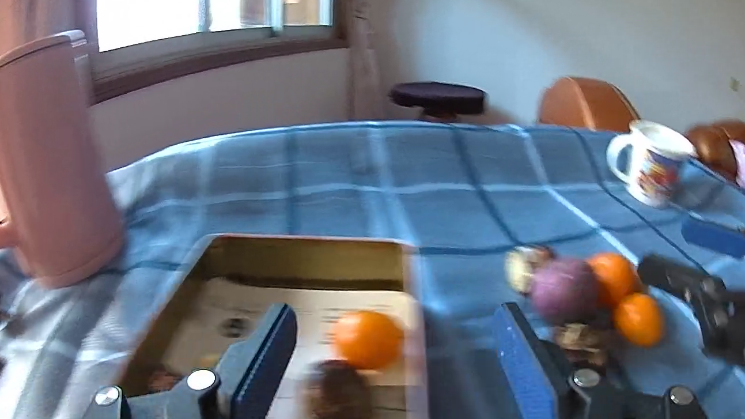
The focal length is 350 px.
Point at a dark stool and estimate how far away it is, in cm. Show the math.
Pixel: (438, 95)
Edges: (389, 98), (485, 105)
Span in pixels = sqrt((485 - 389)**2 + (105 - 98)**2) = 96 px
True span ~ 57.5 cm
Depth = focal length * true span / span in pixels = 350 * 57.5 / 96 = 209.6 cm
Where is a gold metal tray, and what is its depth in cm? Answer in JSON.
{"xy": [311, 248], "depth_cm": 23.7}
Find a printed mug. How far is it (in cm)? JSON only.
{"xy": [653, 161], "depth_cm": 37.0}
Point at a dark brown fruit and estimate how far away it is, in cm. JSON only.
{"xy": [340, 394], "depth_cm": 15.1}
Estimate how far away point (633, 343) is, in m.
0.199
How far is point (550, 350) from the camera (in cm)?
8.6
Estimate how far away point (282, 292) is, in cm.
24.6
